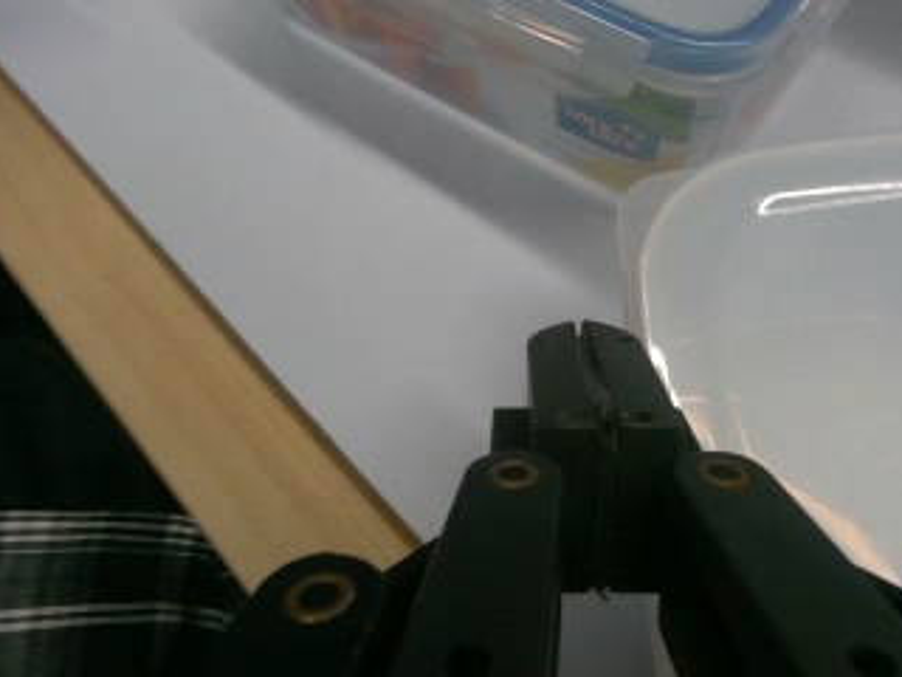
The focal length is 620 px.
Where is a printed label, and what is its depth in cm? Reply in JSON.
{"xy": [590, 119], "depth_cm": 16.4}
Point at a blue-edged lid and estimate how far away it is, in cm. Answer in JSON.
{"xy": [708, 35], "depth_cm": 12.6}
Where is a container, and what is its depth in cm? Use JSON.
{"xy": [629, 86], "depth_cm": 14.1}
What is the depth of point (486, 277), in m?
0.185
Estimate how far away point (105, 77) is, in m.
0.229
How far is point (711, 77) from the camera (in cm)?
12.8
